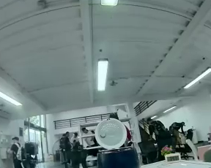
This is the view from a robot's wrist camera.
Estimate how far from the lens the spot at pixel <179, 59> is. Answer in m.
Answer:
approximately 2.95 m
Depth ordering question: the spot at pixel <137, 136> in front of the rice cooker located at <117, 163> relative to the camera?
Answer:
no
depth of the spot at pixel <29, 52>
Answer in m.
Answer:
approximately 1.97 m
